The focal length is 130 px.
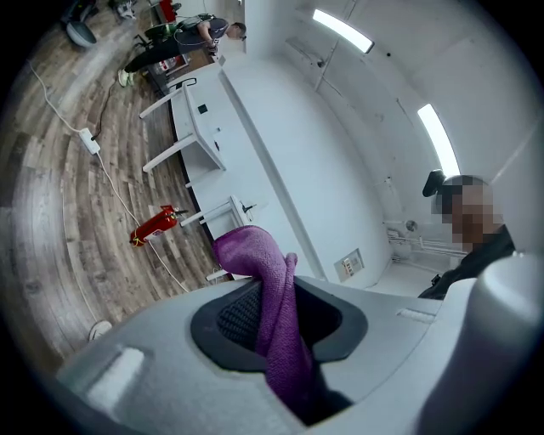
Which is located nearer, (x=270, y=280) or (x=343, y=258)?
(x=270, y=280)

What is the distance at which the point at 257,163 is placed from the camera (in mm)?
2005

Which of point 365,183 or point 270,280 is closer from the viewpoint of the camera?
point 270,280

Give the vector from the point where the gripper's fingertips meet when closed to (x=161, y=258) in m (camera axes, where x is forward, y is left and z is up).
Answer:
(0.764, 0.965, -0.326)

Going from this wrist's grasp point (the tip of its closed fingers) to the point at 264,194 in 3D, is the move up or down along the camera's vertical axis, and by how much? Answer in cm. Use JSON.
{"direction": "up", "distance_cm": 37.6}

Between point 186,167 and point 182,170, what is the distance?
3.56 inches

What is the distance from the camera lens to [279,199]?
201.2cm

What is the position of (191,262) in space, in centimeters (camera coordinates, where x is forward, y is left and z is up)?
(125.0, 91.0, -54.0)

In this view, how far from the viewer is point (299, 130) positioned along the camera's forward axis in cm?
194.6

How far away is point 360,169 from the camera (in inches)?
79.35

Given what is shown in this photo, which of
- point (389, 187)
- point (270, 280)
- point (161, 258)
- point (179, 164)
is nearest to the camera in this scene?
point (270, 280)

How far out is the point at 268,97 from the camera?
192.1 centimetres

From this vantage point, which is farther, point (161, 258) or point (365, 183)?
point (365, 183)

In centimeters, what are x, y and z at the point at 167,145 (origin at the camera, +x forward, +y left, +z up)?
(158.2, 171.5, 111.7)

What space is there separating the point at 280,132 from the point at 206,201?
1.64 m

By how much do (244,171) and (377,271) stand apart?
3.10 metres

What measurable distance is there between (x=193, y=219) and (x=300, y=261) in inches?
65.82

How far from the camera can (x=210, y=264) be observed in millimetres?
1612

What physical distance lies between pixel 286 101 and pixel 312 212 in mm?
2122

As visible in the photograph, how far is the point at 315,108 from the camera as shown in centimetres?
198.9

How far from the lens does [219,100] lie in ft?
6.48

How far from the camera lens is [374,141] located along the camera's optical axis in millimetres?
1611

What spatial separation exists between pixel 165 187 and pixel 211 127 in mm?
1419

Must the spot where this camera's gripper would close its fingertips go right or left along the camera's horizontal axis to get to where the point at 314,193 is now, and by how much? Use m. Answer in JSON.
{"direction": "right", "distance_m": 0.633}

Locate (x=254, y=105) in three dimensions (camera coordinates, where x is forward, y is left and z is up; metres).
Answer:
(1.894, 0.336, 1.959)

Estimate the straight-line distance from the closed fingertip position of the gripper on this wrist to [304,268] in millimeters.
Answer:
2141

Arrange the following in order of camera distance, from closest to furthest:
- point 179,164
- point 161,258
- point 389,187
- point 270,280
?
point 270,280, point 161,258, point 389,187, point 179,164
